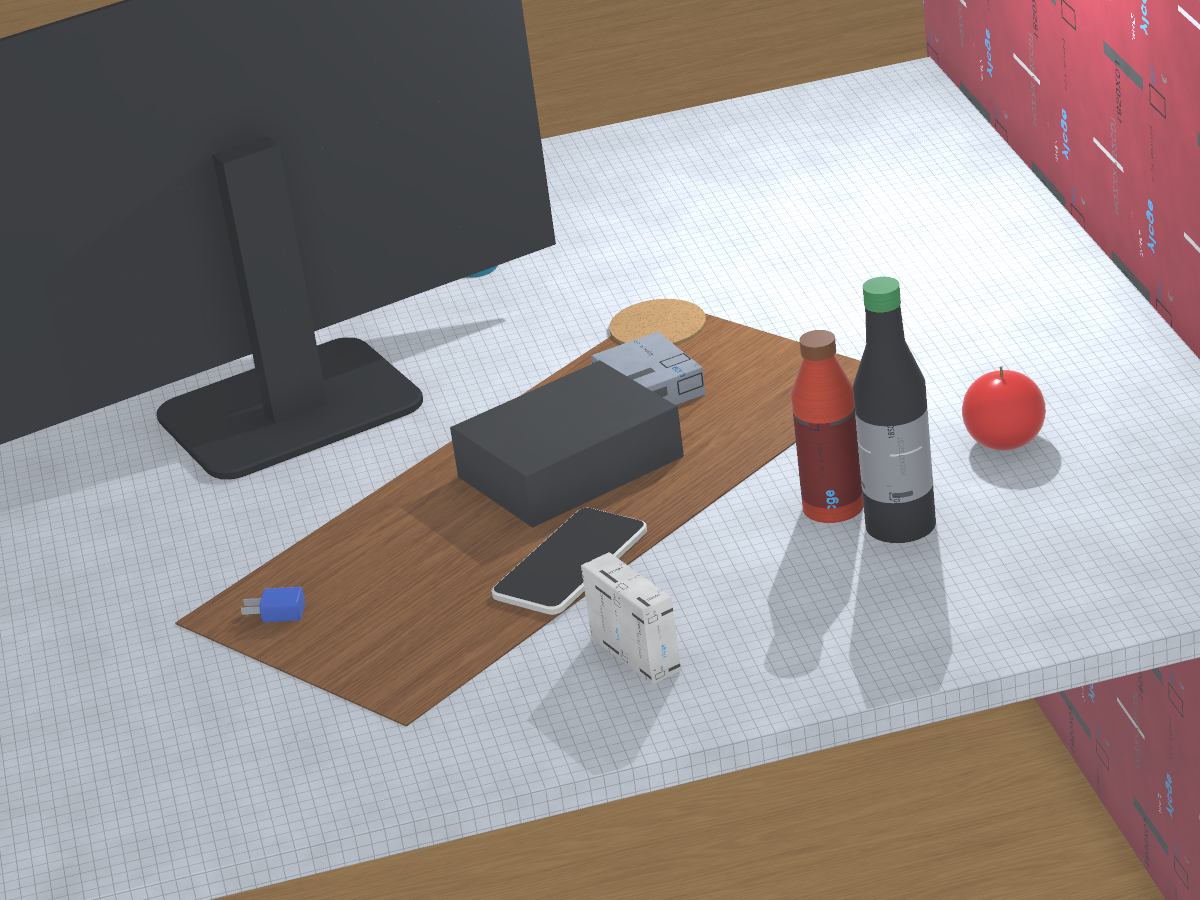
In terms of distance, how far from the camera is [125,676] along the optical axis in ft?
8.541

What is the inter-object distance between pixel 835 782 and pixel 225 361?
1.016m

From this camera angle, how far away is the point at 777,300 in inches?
119.39

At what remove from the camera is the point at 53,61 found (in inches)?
106.02

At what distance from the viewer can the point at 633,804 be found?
3571 mm

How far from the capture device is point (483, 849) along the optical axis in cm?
353.3

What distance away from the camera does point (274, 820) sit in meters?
2.407

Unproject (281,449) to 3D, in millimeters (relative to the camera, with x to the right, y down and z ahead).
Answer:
(-293, 0, 2878)

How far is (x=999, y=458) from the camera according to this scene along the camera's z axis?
273.5 centimetres

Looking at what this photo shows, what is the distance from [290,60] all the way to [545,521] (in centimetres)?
47.8

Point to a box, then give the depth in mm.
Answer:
[657,367], 2881 mm

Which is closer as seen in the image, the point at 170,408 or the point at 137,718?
the point at 137,718

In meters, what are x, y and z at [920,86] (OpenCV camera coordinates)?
(0.350, -0.397, 3.415)

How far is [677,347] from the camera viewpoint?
2910 millimetres

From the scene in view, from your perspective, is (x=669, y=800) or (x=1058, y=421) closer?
(x=1058, y=421)

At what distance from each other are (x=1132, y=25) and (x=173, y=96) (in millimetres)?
861

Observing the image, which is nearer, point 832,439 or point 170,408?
point 832,439

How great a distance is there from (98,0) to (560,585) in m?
3.547
